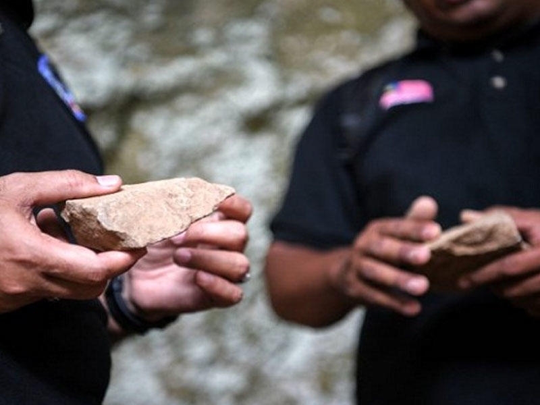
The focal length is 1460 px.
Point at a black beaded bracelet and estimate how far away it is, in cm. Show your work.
Location: (127, 314)
Opposite edges: (105, 291), (162, 328)
Size in the image = sqrt((162 - 105)**2 + (328 - 291)**2) = 68 px
Actual size ~ 6.8 cm
Depth = focal length * actual size / size in the image = 1460 * 6.8 / 68 = 146.0 cm
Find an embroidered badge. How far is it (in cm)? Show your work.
Location: (59, 87)
Opposite edges: (38, 59), (84, 120)
Size in the image = sqrt((84 - 38)**2 + (120 - 59)**2) = 76 px
Actual size ~ 7.7 cm
Depth = focal length * actual size / size in the image = 1460 * 7.7 / 76 = 147.9 cm
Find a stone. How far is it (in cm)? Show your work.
Location: (142, 212)
Opposite edges: (71, 229), (233, 192)
Size in the image = sqrt((233 - 71)**2 + (229 - 192)**2) = 166 px
Actual size ~ 13.7 cm
Depth = focal length * actual size / size in the image = 1460 * 13.7 / 166 = 120.5 cm
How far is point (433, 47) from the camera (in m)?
1.905
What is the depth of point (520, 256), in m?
1.571
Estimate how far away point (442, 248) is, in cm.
155.1
